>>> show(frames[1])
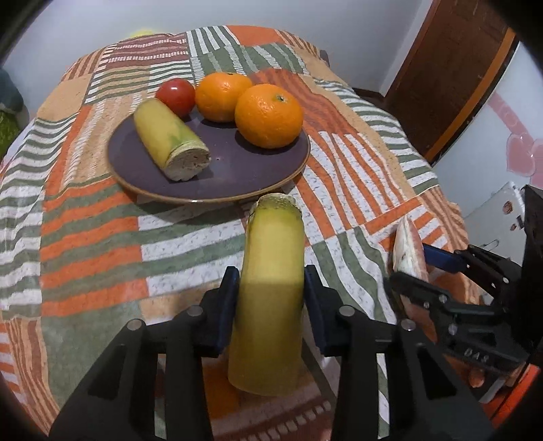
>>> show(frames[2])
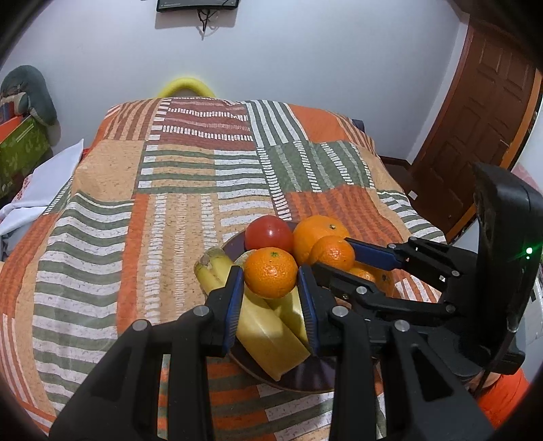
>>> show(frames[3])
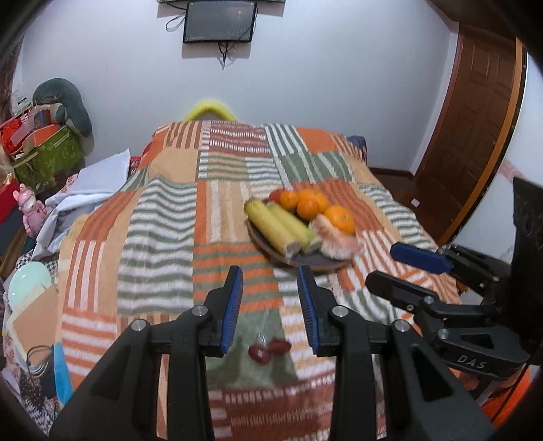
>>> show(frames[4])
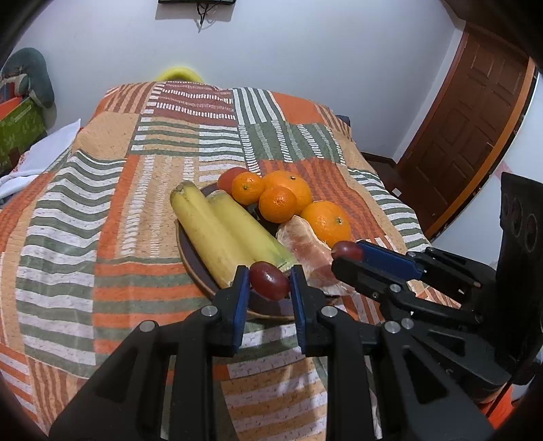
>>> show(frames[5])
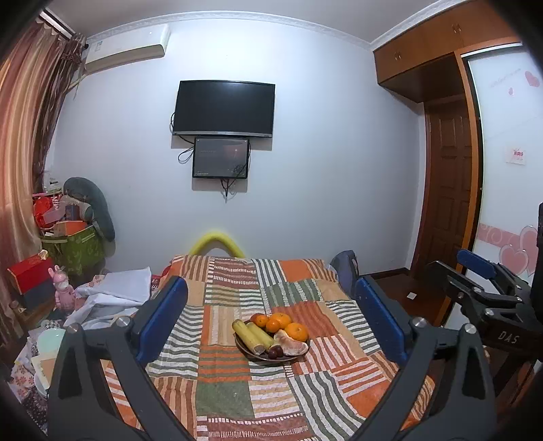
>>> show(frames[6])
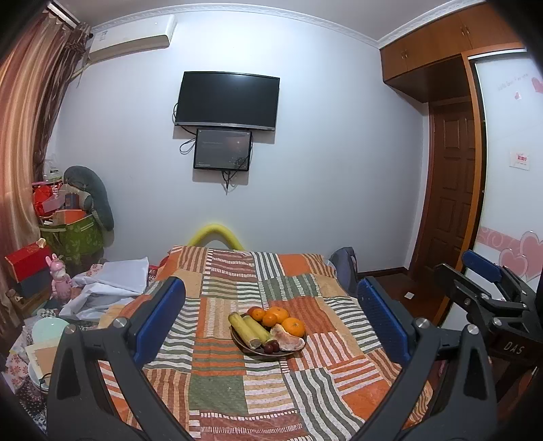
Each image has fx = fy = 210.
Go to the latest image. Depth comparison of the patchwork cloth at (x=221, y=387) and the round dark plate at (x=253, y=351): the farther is the round dark plate.
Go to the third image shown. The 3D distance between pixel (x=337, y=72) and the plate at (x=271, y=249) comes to 143.3 cm.
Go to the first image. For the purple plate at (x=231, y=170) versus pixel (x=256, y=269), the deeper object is the purple plate at (x=231, y=170).
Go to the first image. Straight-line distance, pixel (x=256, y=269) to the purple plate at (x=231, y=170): 9.2 cm.
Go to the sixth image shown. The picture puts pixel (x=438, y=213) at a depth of 163.9 cm.
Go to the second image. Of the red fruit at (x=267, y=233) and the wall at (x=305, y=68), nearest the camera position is the red fruit.
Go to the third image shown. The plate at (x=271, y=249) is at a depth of 29.5 cm.
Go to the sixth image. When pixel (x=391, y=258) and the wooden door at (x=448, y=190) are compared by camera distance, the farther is pixel (x=391, y=258).
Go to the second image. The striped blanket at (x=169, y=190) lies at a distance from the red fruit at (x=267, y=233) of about 16.1 cm.
